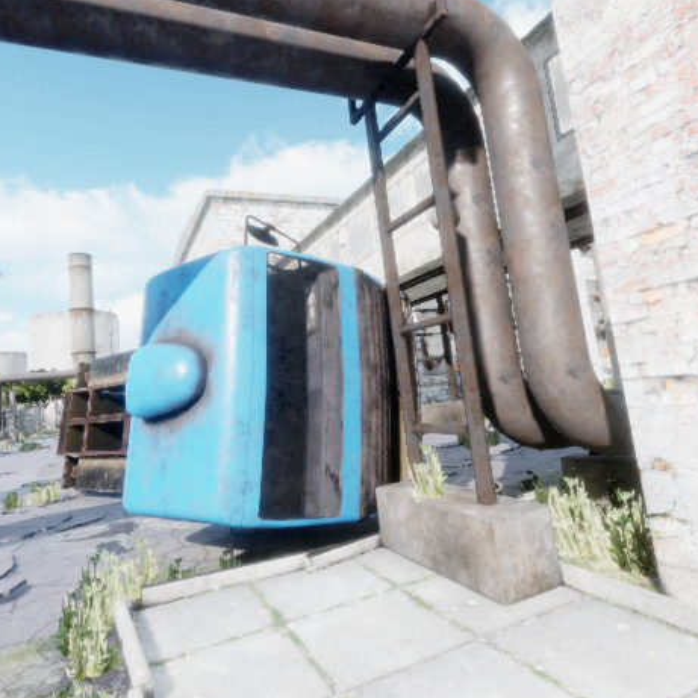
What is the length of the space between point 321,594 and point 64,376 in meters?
39.6

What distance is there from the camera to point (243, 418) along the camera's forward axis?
464cm

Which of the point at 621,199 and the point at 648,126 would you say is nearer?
the point at 648,126

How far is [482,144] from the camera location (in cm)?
549

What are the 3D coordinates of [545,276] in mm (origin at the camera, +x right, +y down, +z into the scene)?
(1800, -681, 4522)

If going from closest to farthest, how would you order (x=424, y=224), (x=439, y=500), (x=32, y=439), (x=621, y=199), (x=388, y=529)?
(x=621, y=199) < (x=439, y=500) < (x=388, y=529) < (x=424, y=224) < (x=32, y=439)

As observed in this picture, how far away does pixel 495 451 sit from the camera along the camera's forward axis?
9.95 meters

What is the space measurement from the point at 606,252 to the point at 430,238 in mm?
8577

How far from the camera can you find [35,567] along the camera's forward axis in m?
5.63

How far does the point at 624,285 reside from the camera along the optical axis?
3.44 meters

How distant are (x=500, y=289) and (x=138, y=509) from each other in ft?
14.7

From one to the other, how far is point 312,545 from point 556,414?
2904 mm

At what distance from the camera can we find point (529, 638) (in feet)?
10.5

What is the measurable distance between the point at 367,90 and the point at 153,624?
213 inches

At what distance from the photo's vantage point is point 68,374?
37152 millimetres

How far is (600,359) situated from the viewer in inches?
1261

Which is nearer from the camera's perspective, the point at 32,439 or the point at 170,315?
the point at 170,315

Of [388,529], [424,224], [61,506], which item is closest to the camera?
[388,529]

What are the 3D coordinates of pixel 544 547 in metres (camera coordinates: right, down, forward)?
(1.47, 1.49, 3.83)

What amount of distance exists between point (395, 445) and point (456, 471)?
303cm

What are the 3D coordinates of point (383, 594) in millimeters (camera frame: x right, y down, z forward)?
(268, 1958, 4021)

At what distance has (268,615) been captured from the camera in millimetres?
3832
